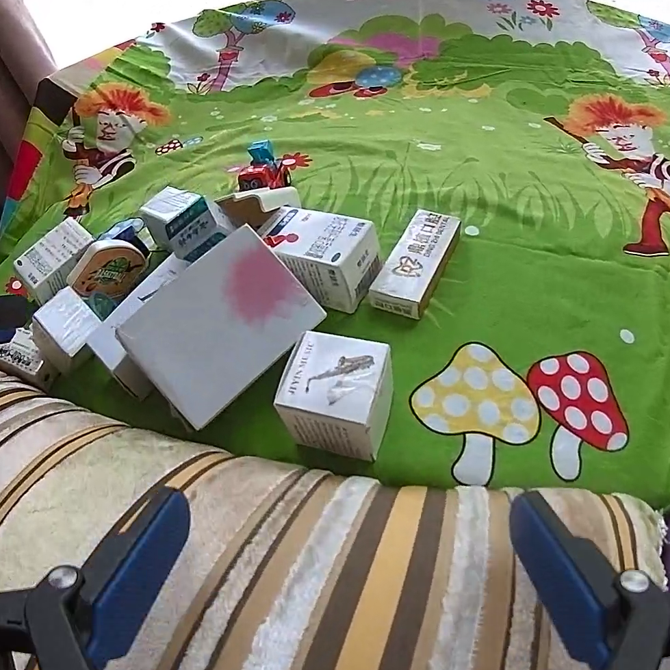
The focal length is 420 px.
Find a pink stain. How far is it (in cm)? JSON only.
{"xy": [262, 287], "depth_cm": 20.2}
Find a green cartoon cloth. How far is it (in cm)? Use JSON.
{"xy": [650, 315], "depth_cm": 20.9}
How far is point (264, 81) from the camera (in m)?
0.45
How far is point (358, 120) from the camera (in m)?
0.38
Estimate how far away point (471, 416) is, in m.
0.20
